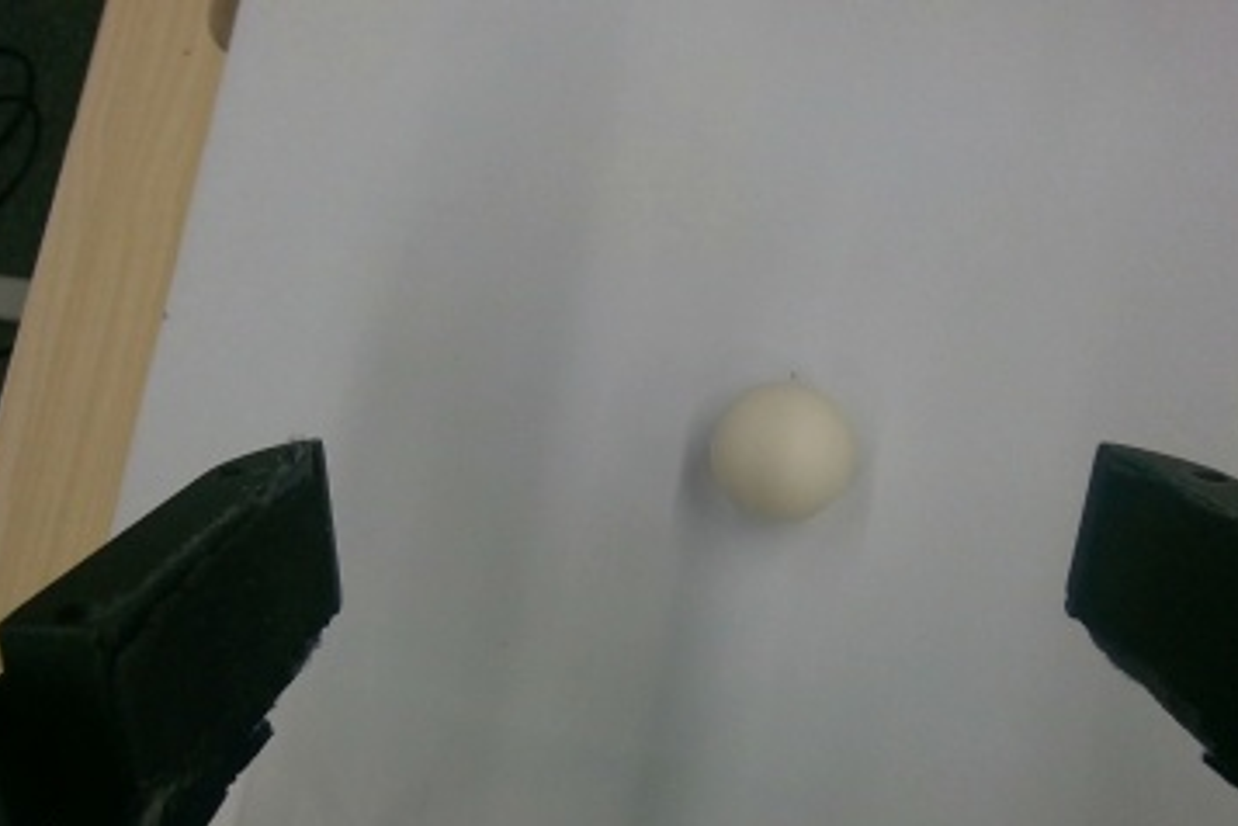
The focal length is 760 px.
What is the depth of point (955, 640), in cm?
22.1
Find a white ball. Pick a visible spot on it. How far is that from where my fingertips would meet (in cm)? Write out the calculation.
Where the fingertips would meet: pixel (698, 467), depth ~ 11.4 cm
White ball: pixel (785, 452), depth ~ 20.2 cm
Ahead = object depth - fingertip depth = 20.2 - 11.4 = 8.8 cm
Right of the fingertips ~ 3.1 cm
Down from the fingertips ~ 0.2 cm
Straight-line distance = sqrt(ahead**2 + right**2 + down**2) = sqrt(8.8**2 + 3.1**2 + 0.2**2) = 9.3 cm
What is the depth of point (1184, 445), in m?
0.216
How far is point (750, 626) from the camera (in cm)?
23.4
